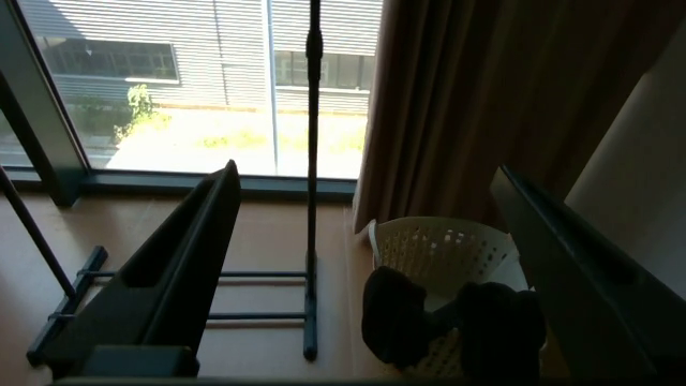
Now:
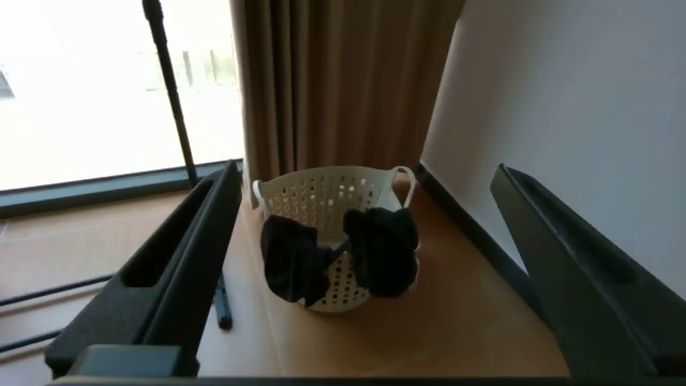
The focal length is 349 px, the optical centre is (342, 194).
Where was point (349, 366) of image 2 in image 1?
out of view
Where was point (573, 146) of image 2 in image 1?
out of view
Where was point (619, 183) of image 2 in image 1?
out of view
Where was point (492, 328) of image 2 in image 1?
out of view
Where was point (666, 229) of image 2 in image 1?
out of view
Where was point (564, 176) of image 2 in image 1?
out of view
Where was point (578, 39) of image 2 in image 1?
out of view
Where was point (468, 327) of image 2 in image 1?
out of view
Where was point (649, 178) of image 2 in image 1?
out of view
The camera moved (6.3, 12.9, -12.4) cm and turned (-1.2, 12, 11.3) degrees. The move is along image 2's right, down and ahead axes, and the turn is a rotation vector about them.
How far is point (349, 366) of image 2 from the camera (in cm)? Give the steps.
Match in image 1: out of view, so can't triangulate
Depth ≈ 99.4 cm
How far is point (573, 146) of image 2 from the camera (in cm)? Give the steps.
Match in image 1: out of view, so can't triangulate
Depth ≈ 100.6 cm
